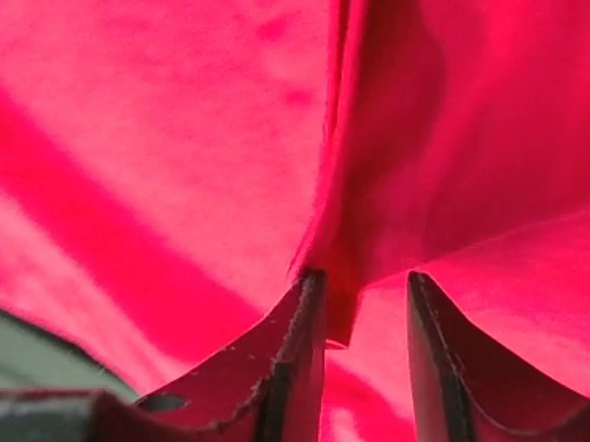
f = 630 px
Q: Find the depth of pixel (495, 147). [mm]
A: 127 mm
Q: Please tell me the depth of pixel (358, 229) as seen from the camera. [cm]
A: 16 cm
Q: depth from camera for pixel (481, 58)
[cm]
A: 12 cm
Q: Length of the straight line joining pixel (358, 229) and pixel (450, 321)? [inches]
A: 2 in
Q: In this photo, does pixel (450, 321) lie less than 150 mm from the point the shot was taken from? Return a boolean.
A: true
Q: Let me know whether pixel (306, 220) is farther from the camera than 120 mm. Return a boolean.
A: true
